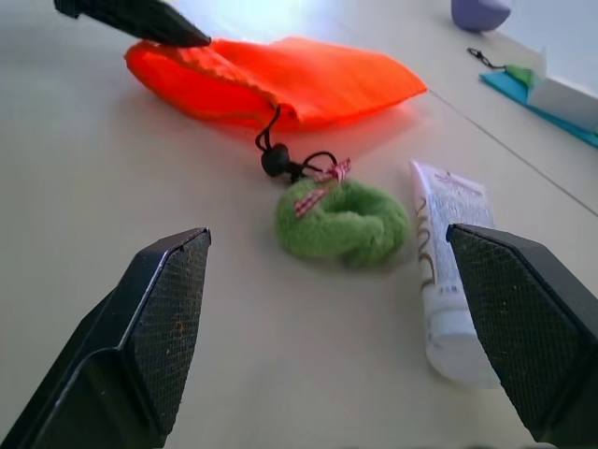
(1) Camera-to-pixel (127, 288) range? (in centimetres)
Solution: 6.5 centimeters, roughly.
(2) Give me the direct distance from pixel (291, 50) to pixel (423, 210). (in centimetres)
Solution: That's roughly 16.6 centimeters.
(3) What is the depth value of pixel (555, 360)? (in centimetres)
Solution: Depth: 6.3 centimeters.
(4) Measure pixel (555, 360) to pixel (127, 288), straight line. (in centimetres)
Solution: That's roughly 7.5 centimeters.
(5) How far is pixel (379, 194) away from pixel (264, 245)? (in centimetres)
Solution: I get 6.8 centimeters.
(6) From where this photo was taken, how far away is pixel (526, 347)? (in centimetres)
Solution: I'd estimate 7.0 centimeters.
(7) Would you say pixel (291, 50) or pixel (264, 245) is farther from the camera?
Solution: My answer is pixel (291, 50).
